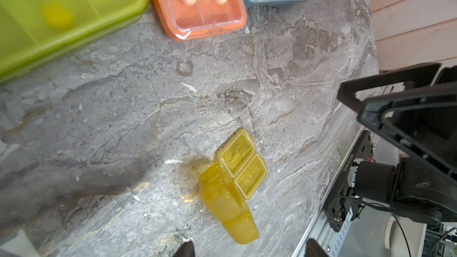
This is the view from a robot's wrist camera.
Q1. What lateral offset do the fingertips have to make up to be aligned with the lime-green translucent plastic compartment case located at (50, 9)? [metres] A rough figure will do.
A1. left: 0.09 m

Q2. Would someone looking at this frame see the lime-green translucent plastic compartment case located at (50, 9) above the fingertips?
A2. yes

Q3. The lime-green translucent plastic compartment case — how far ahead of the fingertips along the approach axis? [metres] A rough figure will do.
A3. approx. 0.03 m

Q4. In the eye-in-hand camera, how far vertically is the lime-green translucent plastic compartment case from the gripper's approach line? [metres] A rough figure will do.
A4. up: 0.10 m

